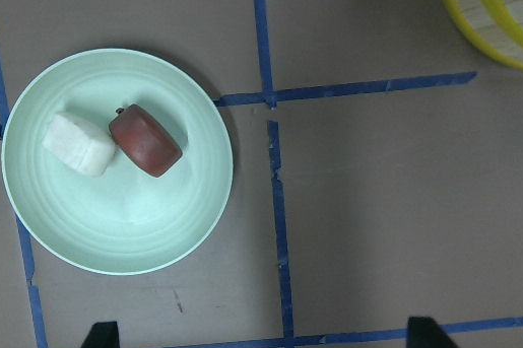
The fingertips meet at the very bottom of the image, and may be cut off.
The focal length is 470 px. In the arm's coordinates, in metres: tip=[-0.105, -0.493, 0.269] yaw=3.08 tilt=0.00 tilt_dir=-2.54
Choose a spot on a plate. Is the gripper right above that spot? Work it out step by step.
Plate: at (126, 220)
Spot straight below the gripper: (238, 192)
Error right in the image ≈ -0.105 m
Error up in the image ≈ -0.024 m
Image right, in the arm's axes = (cos(yaw), sin(yaw)) = (cos(3.08), sin(3.08)) = (-0.998, 0.062)
Image up, in the arm's axes = (-sin(yaw), cos(yaw)) = (-0.062, -0.998)
Move = error right * image right + error up * image up = -0.105 * (-0.998, 0.062) + (-0.024) * (-0.062, -0.998) = (0.106, 0.017) m
Goal = tip + move = (-0.105, -0.493) + (0.106, 0.017) = (0.001, -0.476) m
Distance to move = sqrt(0.106^2 + 0.017^2) = 0.107 m
Lined up (within 0.02 m)? 0.107 >= 0.02, so no
